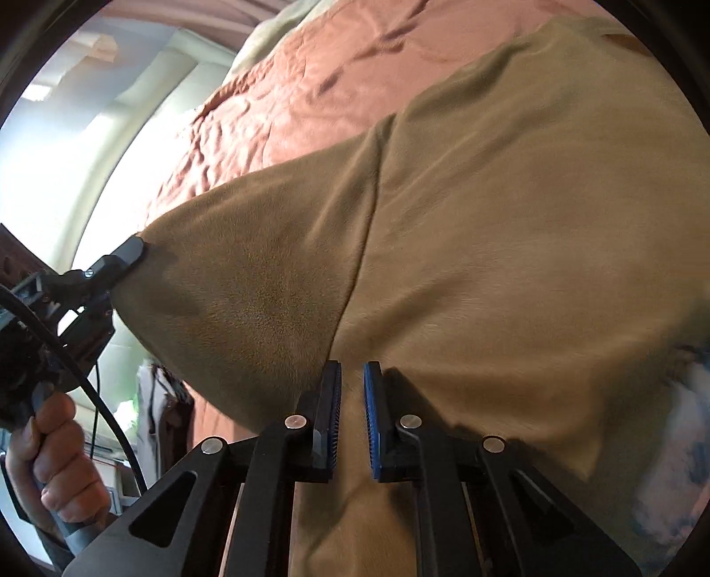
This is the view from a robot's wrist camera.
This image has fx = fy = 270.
1. The spot at pixel 473,104 is how far from the camera? [metres] Answer in a sentence.
Relative to the camera, the spot at pixel 473,104 sits at a depth of 0.116 metres.
2. Depth reading at the brown t-shirt seen at 510,212? [metres] Answer in a sentence.
The distance between the lens and the brown t-shirt seen at 510,212 is 0.096 metres.
3. What's the length of the vector from the spot at pixel 305,238 to the brown t-shirt seen at 510,212? [metres] Answer in a sentence.
The direct distance between the spot at pixel 305,238 and the brown t-shirt seen at 510,212 works out to 0.102 metres.
4. Which has the larger distance to the camera, the spot at pixel 150,313 or the spot at pixel 457,426? Answer in a sentence.
Of the spot at pixel 150,313 and the spot at pixel 457,426, the more distant from the viewpoint is the spot at pixel 150,313.
5. Which has more distance from the camera: the spot at pixel 341,502 or the spot at pixel 337,169? Answer in a sentence.
Of the spot at pixel 337,169 and the spot at pixel 341,502, the camera is farther from the spot at pixel 337,169.
6. depth of the spot at pixel 305,238
[metres] Answer in a sentence.
The spot at pixel 305,238 is at a depth of 0.148 metres.
